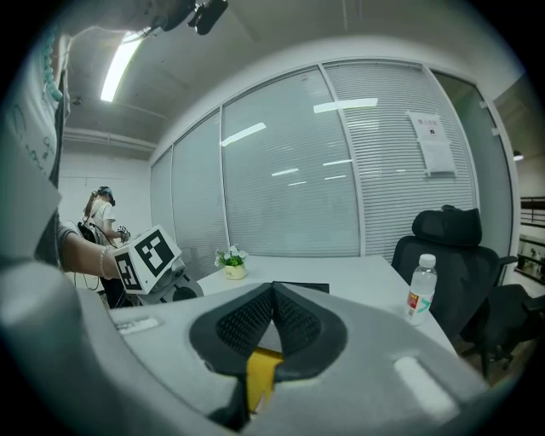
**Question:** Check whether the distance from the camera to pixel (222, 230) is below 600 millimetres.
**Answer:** no

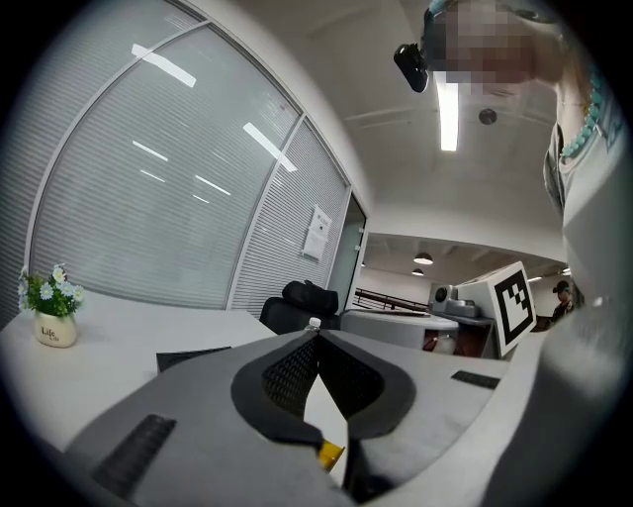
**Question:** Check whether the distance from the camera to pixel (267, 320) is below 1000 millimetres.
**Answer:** yes

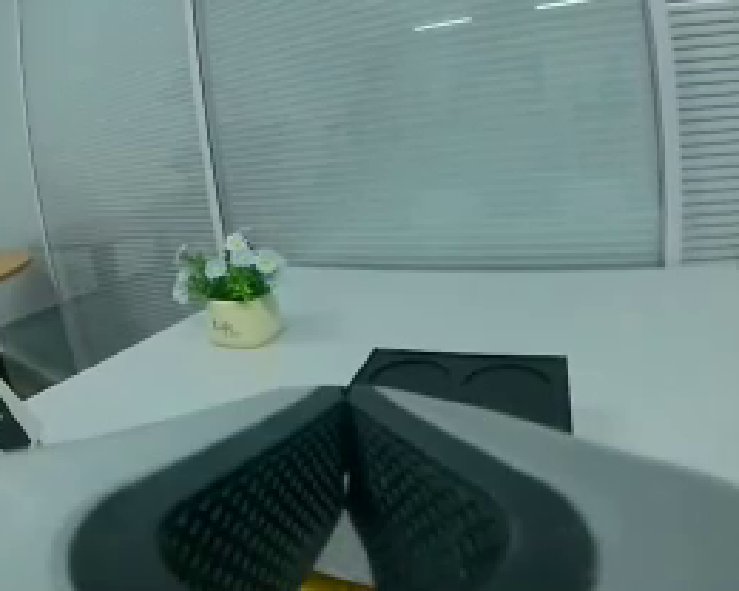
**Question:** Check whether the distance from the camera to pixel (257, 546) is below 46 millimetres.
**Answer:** no

